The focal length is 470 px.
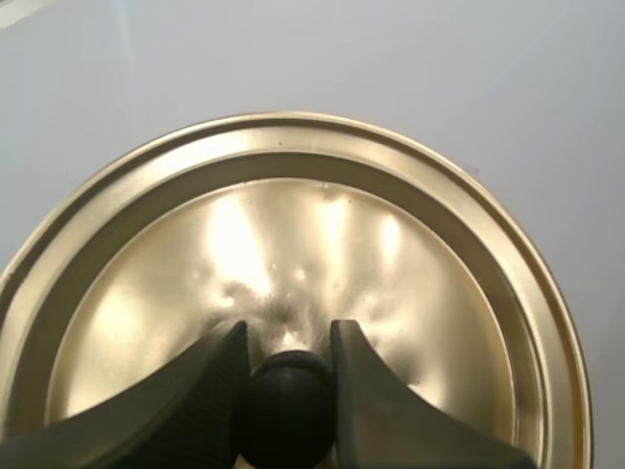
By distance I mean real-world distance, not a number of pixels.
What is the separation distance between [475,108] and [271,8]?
8.07 inches

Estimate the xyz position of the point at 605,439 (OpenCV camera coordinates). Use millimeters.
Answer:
(296, 208, 460)

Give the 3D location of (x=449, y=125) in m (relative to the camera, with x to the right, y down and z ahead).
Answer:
(0.122, -0.097, 0.408)

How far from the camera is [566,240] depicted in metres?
0.414

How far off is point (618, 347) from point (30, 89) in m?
0.592

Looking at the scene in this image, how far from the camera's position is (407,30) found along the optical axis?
0.415 meters

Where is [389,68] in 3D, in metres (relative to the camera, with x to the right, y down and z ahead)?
(0.069, -0.149, 0.413)

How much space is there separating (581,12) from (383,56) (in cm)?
19.4

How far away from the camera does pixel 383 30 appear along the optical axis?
1.364ft

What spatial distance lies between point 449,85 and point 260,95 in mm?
169

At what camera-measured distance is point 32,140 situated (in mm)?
400

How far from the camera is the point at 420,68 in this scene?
0.412 m

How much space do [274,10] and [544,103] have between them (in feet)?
0.850

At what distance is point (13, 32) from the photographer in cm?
41.1

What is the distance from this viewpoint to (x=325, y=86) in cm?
41.2

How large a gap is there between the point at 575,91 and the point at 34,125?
47.6cm

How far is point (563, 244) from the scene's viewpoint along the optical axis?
16.27 inches

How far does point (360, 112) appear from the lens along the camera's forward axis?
0.408 metres
